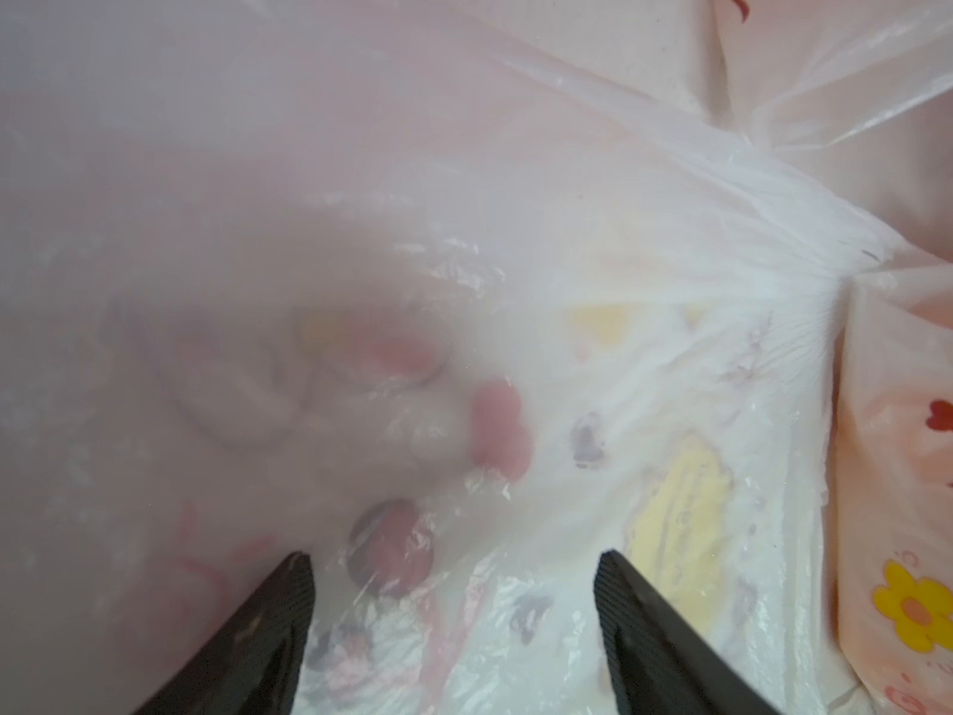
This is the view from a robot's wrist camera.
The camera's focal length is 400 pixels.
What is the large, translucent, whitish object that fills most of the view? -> A plastic bag.
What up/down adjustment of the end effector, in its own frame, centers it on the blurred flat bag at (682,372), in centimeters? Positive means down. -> -1.1
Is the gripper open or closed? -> The gripper is open.
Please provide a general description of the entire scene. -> A translucent, whitish plastic bag with faint pink, yellow and purple markings fills most of the view. Pinkish plastic with printed decorations is visible along the right side. Two dark gripper fingers extend into the view from the bottom edge.
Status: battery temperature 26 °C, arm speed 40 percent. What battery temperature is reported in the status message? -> 26 °C.
